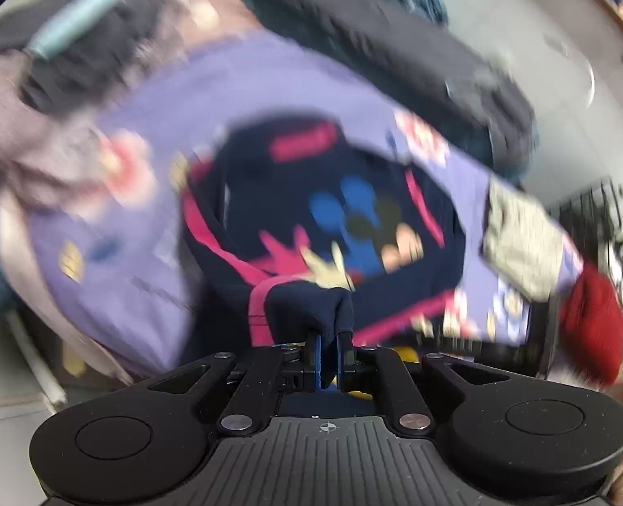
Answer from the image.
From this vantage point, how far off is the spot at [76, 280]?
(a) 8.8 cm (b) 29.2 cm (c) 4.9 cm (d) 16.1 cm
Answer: (b)
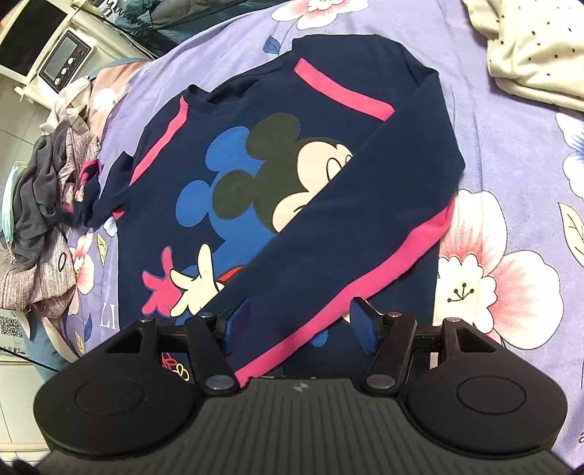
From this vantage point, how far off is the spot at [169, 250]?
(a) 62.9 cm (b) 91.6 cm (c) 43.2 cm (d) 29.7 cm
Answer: (d)
